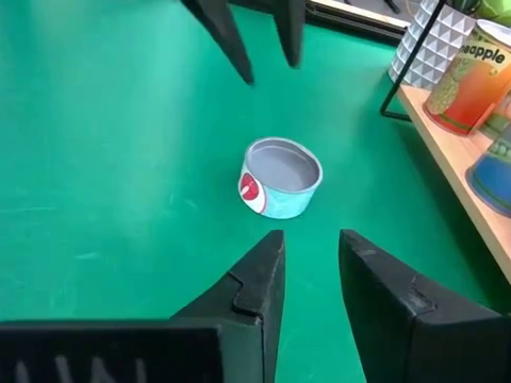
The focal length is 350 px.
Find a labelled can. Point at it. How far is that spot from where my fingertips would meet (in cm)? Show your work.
Where the fingertips would meet: pixel (320, 251), depth ≈ 10.9 cm
Labelled can: pixel (495, 56), depth ≈ 31.4 cm
Ahead = object depth − fingertip depth = 31.4 − 10.9 = 20.5 cm
Right of the fingertips ≈ 17.9 cm
Down from the fingertips ≈ -14.1 cm
Straight-line distance = √(ahead² + right² + down²) = √(20.5² + 17.9² + (-14.1)²) = 30.7 cm
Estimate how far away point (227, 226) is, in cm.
26.0
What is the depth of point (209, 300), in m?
0.065
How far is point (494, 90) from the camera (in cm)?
33.4
